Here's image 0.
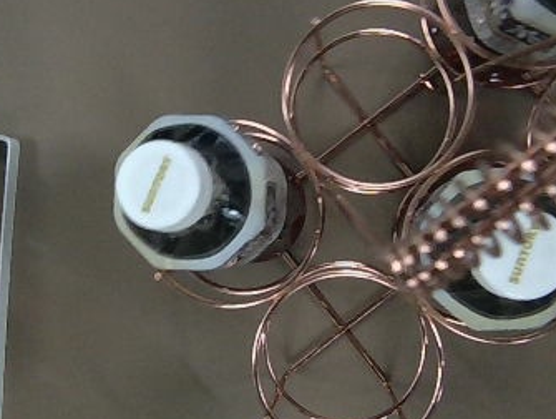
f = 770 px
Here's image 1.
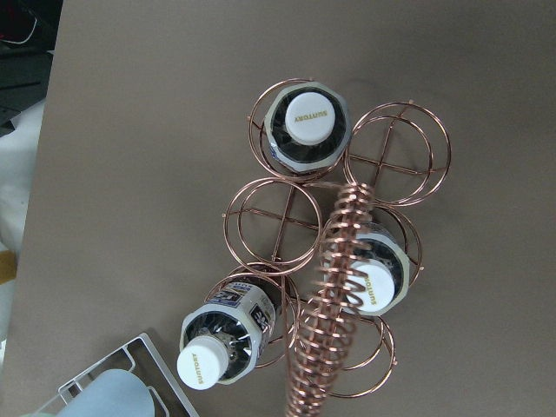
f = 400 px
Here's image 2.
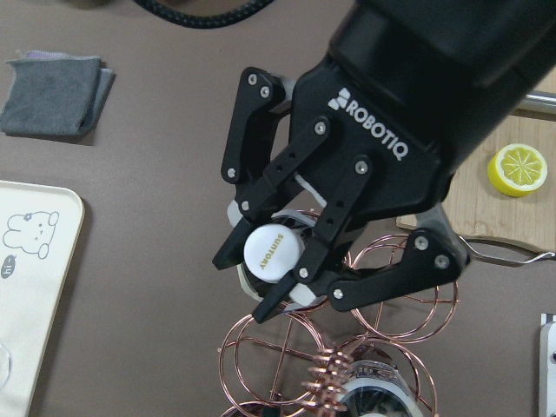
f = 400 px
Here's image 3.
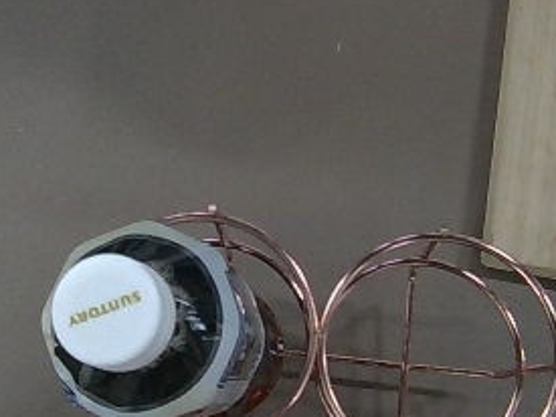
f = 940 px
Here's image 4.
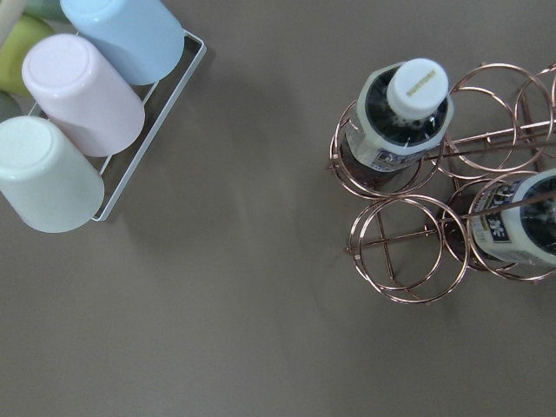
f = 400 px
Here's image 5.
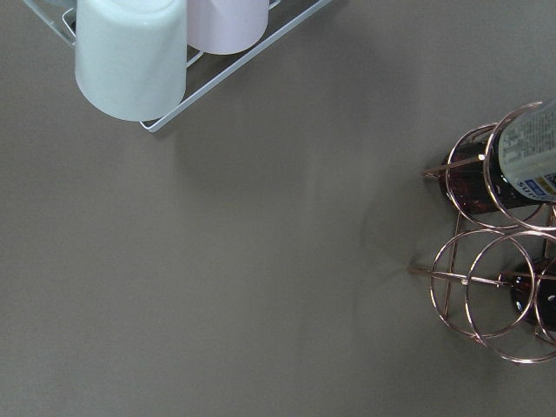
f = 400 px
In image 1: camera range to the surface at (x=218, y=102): 47.4 centimeters
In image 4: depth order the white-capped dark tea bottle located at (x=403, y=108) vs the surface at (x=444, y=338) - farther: the surface at (x=444, y=338)
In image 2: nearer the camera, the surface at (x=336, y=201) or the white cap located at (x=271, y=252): the surface at (x=336, y=201)
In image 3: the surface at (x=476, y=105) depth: 52.0 centimeters
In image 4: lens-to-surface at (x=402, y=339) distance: 45.8 centimeters
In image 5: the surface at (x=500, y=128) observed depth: 30.8 centimeters
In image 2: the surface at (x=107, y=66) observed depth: 56.8 centimeters
